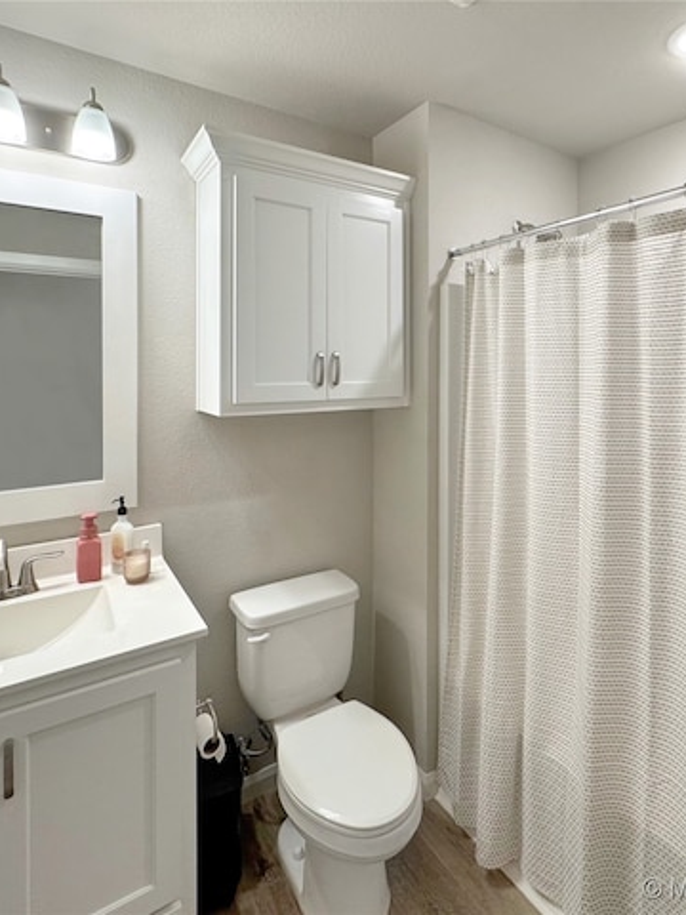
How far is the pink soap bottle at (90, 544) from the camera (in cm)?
155.4
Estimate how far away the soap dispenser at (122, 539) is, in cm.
161.4
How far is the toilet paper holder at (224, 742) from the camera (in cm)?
162.5
